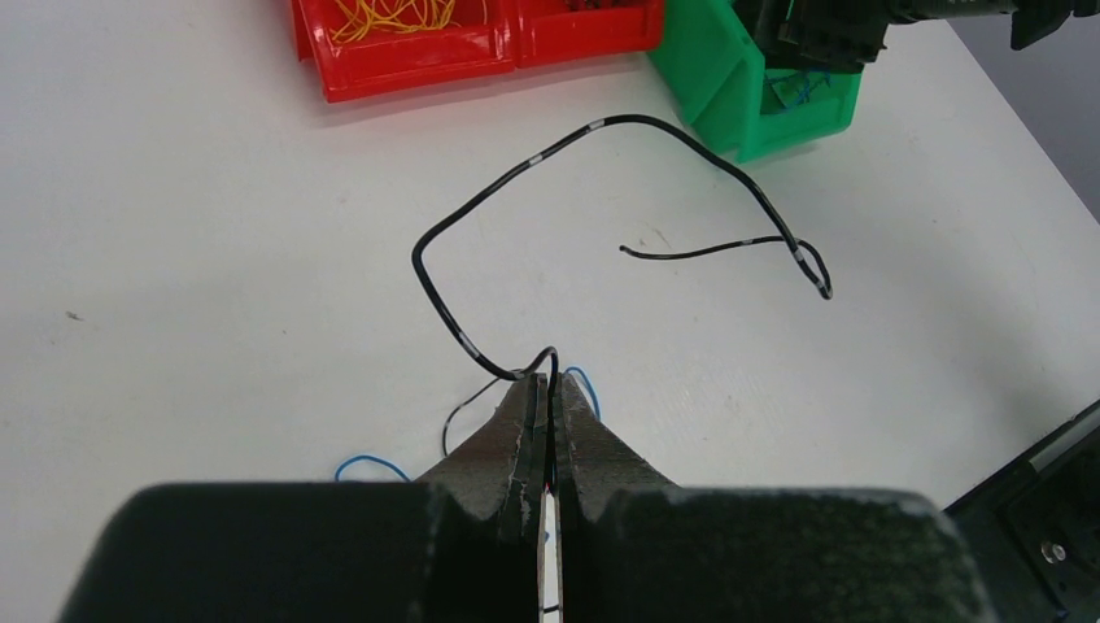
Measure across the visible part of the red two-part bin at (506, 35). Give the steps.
Actual span ≈ 22.1 cm
Edge pixels: (297, 51), (632, 51)
Span in pixels = 632 - 297 = 335 px
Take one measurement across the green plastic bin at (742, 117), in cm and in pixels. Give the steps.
Actual span ≈ 14.0 cm
Edge pixels: (663, 41), (825, 135)
Span in pixels = √((825 - 663)² + (135 - 41)²) = 187 px
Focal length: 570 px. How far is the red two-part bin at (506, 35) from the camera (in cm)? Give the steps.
Distance from the camera = focal length × actual span / span in pixels = 570 × 22.1 / 335 = 37.6 cm
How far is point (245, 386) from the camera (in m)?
0.272
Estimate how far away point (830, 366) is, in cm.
37.6
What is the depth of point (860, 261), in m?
0.422
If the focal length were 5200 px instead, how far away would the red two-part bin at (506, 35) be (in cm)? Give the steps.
Distance from the camera = focal length × actual span / span in pixels = 5200 × 22.1 / 335 = 343.0 cm
